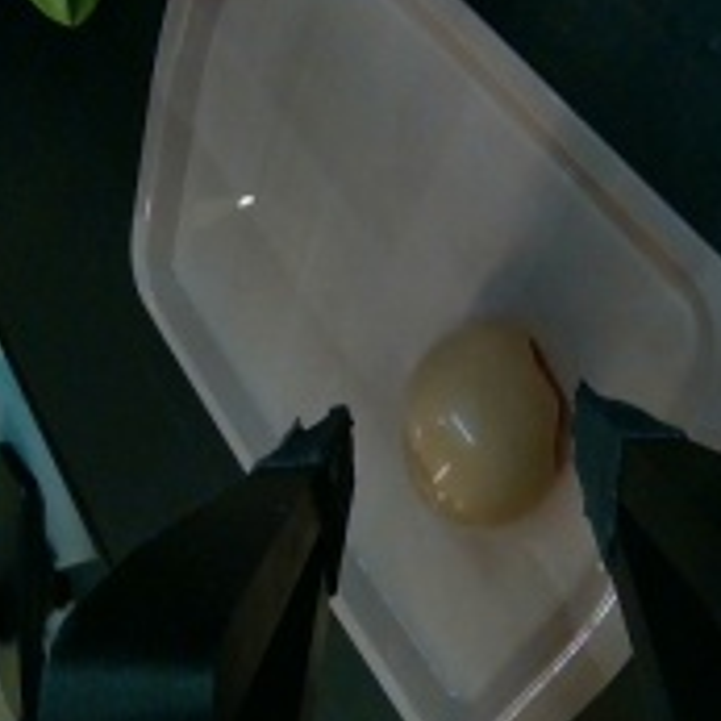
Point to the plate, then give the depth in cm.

(318, 160), 21.0 cm

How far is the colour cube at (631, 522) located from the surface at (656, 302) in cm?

I can't answer that: there isn't a colour cube in the photo.

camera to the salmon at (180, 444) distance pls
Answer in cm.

I don't see any salmon in this image.

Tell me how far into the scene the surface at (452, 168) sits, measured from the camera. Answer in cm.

roughly 17.7 cm

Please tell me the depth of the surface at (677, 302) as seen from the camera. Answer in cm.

roughly 14.3 cm

